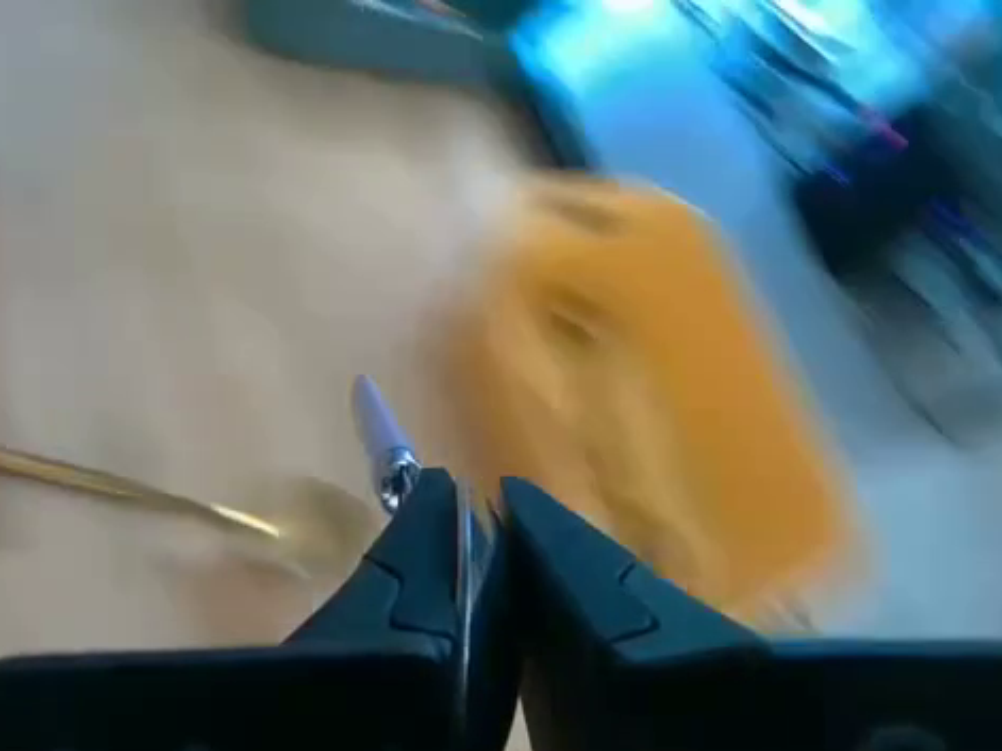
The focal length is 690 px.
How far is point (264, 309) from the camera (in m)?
0.302
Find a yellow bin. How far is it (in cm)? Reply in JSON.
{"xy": [639, 411], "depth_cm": 38.7}
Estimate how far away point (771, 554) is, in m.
0.347
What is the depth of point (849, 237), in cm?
250.4
